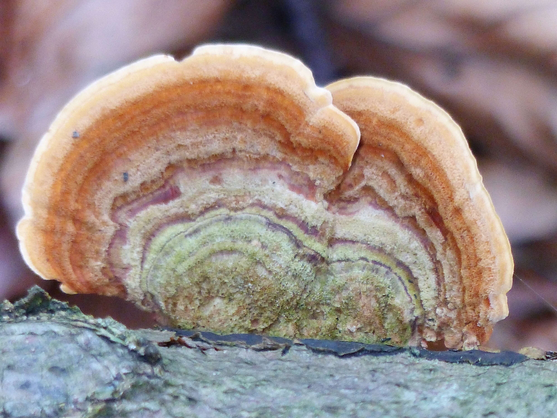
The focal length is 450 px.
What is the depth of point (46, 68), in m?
0.053
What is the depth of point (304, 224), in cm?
4.6
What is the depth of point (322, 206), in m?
0.047
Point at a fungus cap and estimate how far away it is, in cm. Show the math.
Pixel: (268, 202)
Endpoints: (34, 162), (508, 246)
Size in the image = sqrt((508 - 34)^2 + (246 - 162)^2) = 481 px
Actual size: about 4.9 cm
Distance from the camera = focal length * actual size / size in the image = 450 * 4.9 / 481 = 4.6 cm
